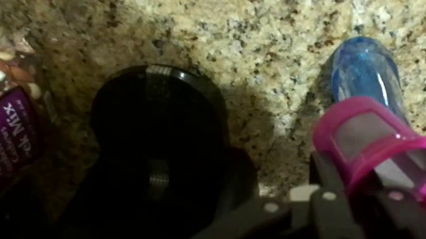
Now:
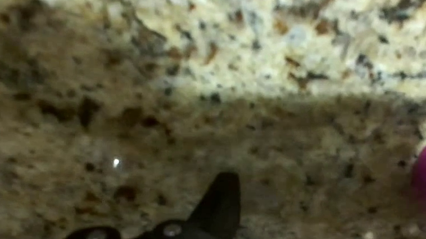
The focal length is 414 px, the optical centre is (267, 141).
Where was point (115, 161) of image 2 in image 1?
out of view
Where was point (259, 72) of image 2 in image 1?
out of view
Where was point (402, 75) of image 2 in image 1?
out of view
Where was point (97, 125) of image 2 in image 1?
out of view
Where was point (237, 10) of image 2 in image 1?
out of view
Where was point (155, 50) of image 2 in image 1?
out of view
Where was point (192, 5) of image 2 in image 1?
out of view
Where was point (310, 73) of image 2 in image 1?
out of view
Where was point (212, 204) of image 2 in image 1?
on the gripper
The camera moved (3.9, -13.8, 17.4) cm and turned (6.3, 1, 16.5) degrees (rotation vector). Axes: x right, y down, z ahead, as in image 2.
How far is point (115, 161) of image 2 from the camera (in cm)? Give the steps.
Match in image 1: out of view, so can't triangulate
Estimated depth ≈ 14.2 cm
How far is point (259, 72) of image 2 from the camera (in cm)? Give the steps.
Match in image 1: out of view, so can't triangulate
Estimated depth ≈ 13.3 cm
